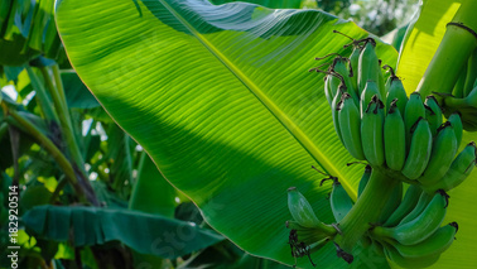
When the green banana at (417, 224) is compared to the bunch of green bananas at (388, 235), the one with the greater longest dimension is the bunch of green bananas.
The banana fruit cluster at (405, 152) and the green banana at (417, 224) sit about 0.4 ft from each other.
